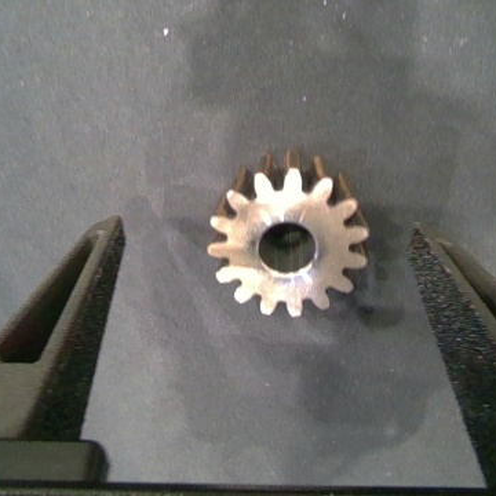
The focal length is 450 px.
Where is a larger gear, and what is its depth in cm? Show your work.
Location: (288, 222)
Opposite edges: (216, 274), (356, 200)
Apparent size = √((356 − 216)² + (274 − 200)²) = 158 px
Actual size ≈ 4.2 cm
Depth = focal length × actual size ÷ apparent size = 450 × 4.2 ÷ 158 = 12.0 cm
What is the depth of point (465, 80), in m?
0.12
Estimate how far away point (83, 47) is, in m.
0.13
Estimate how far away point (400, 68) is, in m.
0.12
